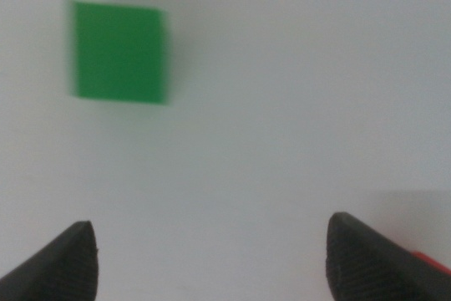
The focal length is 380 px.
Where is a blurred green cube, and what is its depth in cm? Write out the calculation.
Position in the image: (120, 53)
Edge pixels: (74, 49), (166, 56)
Apparent size = sqrt((166 - 74)**2 + (56 - 49)**2) = 92 px
True size ~ 5.0 cm
Depth = focal length * true size / apparent size = 380 * 5.0 / 92 = 20.7 cm
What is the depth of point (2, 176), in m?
0.251
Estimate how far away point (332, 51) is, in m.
0.275
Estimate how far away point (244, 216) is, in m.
0.273
